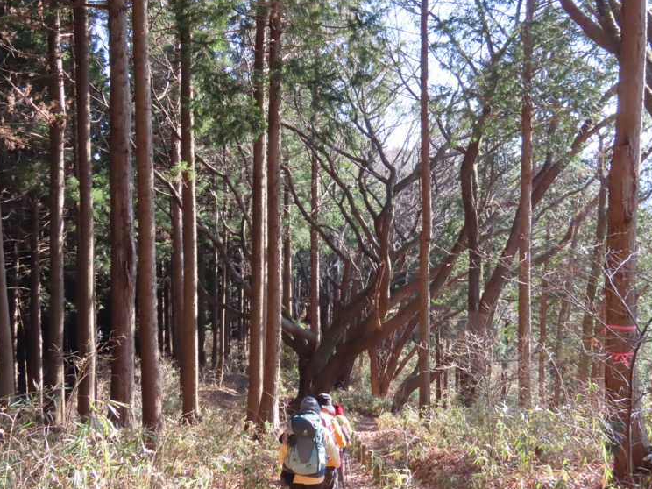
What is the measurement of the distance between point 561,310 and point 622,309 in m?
14.6

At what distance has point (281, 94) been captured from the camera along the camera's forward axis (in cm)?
1248

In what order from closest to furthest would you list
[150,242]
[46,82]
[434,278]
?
[150,242] → [46,82] → [434,278]

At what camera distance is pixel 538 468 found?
7.14 m

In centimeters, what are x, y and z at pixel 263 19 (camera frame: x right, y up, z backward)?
(-120, 430, -1125)

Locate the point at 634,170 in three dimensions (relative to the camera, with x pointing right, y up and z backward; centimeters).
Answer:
(344, 83, -657)

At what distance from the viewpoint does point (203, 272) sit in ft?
91.3

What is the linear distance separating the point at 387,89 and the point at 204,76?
7367 mm

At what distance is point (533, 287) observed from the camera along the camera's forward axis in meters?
7.91

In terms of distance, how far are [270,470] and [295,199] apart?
38.9ft

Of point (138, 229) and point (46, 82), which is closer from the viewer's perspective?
point (138, 229)

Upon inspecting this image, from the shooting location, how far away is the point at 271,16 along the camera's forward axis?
11421 millimetres

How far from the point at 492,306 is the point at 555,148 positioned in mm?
4462

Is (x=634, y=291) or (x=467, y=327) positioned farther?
(x=467, y=327)

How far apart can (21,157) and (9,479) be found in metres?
15.0

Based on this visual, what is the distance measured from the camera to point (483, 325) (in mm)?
15625

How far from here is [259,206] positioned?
38.2ft

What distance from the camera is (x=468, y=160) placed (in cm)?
1573

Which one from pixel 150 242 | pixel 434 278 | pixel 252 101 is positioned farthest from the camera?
pixel 434 278

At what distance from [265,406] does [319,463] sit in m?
5.91

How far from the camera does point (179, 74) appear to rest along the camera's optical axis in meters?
15.4

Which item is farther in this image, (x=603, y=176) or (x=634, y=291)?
(x=603, y=176)

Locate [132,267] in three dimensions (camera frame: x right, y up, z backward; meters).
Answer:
(-2.82, -0.34, -8.56)
